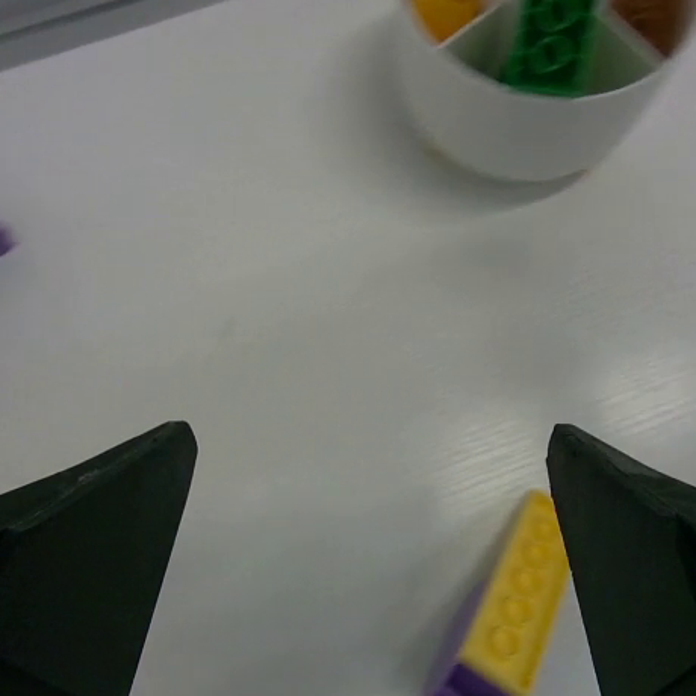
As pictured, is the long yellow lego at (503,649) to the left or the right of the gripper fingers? right
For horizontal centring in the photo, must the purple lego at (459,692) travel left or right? left
